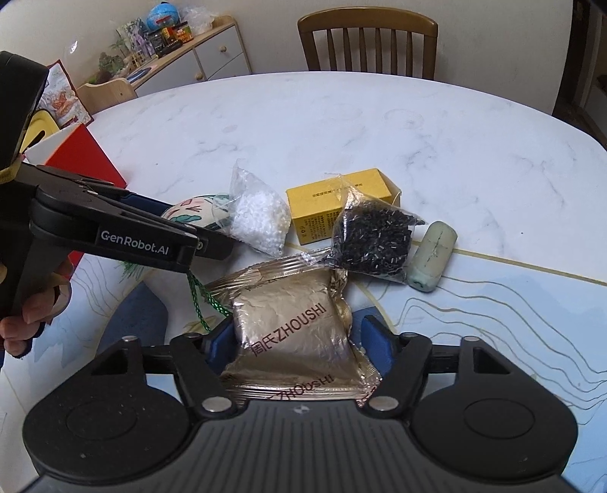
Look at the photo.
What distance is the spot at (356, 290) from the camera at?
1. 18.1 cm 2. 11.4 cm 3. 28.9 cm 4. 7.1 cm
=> 1
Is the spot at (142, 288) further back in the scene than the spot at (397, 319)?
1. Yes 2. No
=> 1
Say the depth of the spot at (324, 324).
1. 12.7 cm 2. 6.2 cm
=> 1
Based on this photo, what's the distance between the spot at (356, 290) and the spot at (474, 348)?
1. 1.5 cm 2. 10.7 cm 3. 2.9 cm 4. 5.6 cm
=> 2
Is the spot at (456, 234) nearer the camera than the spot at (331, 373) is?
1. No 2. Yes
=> 1
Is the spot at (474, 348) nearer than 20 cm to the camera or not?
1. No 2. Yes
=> 2
